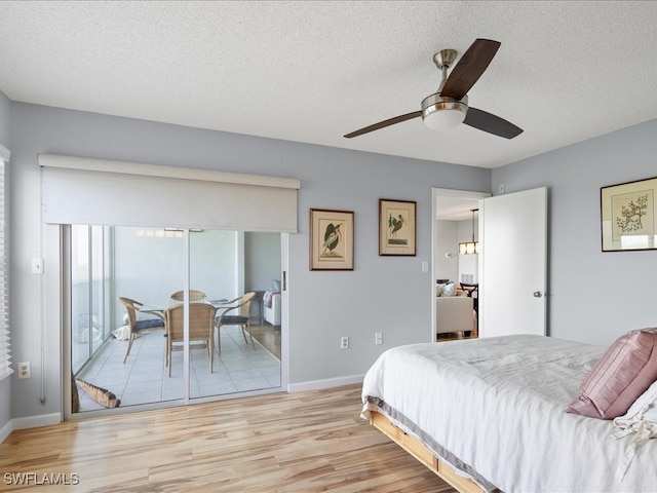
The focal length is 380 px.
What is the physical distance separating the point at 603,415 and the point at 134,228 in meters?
3.23

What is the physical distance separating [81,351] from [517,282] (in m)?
4.21

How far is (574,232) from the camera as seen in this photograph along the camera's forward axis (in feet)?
12.1

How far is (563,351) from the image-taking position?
8.07 feet

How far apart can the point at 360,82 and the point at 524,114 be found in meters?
1.41

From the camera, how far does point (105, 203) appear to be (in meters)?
3.00

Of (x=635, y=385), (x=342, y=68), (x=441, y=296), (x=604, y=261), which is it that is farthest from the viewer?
(x=441, y=296)

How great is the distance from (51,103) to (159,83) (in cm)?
101

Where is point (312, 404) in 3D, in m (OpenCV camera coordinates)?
(-0.14, 1.37, 3.31)

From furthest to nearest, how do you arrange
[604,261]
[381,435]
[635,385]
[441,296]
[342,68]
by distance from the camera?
[441,296]
[604,261]
[381,435]
[342,68]
[635,385]

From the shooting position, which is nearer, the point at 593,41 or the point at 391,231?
the point at 593,41

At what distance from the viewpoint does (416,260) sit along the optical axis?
14.0ft

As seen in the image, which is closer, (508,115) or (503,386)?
(503,386)

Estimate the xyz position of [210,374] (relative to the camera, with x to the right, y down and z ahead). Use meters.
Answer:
(-1.05, 1.15, 3.41)

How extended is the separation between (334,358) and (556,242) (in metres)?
2.54

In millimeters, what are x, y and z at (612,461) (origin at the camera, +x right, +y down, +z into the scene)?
(940, 712, 1259)

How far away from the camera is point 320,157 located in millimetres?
3793

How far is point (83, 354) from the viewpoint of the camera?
3.04 metres

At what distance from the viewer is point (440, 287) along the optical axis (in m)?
7.05

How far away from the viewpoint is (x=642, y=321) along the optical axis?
3.13 meters

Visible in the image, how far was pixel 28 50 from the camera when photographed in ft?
6.89

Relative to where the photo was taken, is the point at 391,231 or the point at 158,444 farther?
the point at 391,231

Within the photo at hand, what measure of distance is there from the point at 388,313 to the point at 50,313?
301 centimetres
